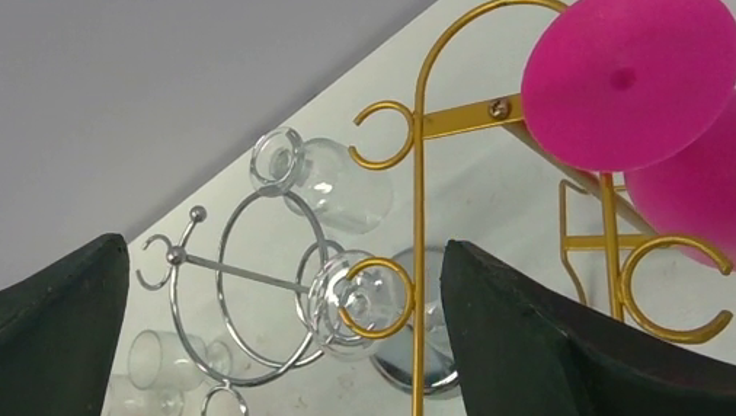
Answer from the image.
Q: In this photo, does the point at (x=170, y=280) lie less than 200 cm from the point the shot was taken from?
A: Yes.
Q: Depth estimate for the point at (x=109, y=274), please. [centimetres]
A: 12.8 cm.
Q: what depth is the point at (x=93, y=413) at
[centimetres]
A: About 12.0 cm from the camera.
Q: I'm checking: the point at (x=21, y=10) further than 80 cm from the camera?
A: No.
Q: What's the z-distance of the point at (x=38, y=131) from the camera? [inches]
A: Around 28.3 in.
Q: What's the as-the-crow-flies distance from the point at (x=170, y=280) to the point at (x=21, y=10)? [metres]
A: roughly 0.451 m
